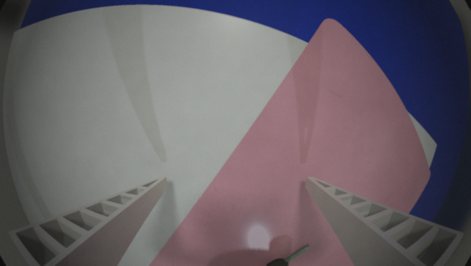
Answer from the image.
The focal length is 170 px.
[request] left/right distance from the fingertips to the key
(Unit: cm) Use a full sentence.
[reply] The off-center distance of the key from the gripper centerline is 6 cm to the right.
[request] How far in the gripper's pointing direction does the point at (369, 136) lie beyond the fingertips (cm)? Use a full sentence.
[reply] Depth-wise, along the approach, the point at (369, 136) lies in front of the fingers by 1 cm.
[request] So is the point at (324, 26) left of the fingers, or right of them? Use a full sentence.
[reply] The side of the gripper that the point at (324, 26) is on is the right.
